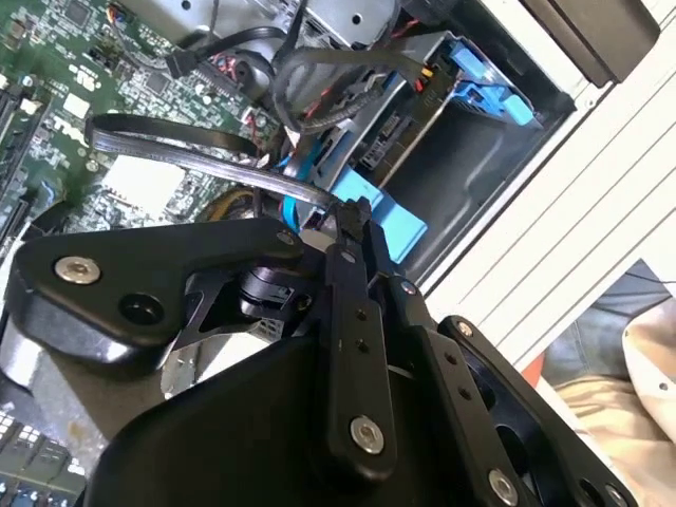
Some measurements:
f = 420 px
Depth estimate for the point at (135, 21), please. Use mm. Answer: About 272 millimetres.
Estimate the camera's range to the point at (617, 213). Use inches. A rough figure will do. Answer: I'd estimate 16 inches.
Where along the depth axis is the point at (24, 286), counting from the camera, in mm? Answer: Roughly 62 millimetres from the viewpoint.
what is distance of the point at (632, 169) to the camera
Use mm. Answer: Maybe 391 millimetres.
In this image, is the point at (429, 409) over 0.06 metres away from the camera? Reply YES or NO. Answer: YES
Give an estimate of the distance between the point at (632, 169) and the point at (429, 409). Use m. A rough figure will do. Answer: Straight line: 0.42 metres.
